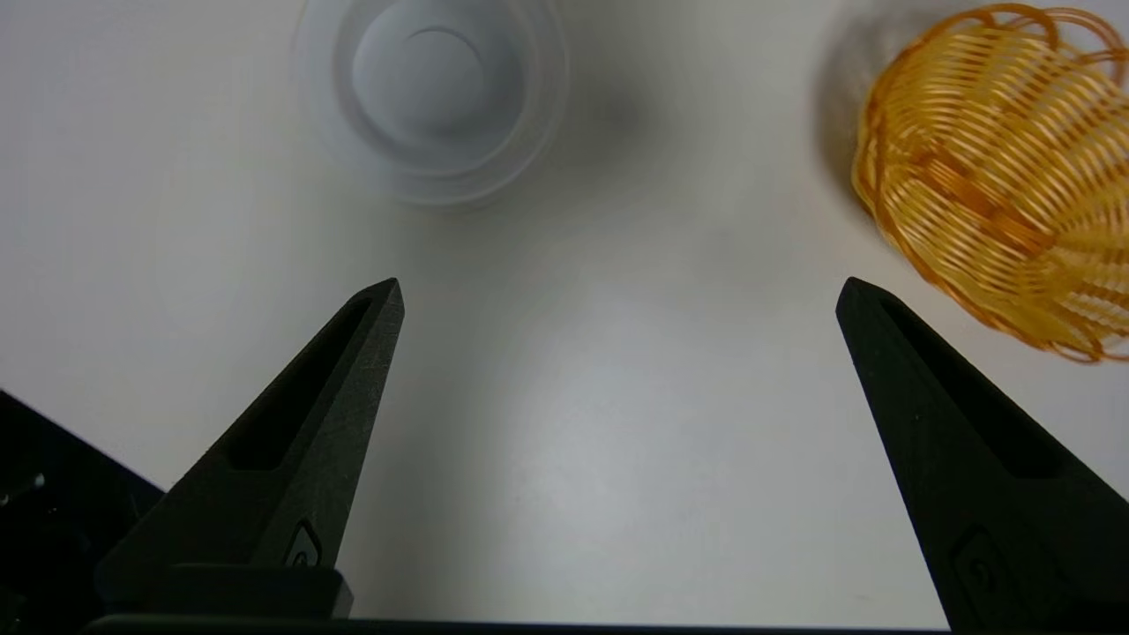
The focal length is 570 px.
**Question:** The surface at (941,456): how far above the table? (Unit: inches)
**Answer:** 7.9 inches

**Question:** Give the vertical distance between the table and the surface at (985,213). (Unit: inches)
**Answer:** 0.9 inches

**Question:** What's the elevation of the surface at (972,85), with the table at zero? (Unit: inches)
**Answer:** 1.1 inches

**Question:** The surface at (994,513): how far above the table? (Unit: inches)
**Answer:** 8.4 inches

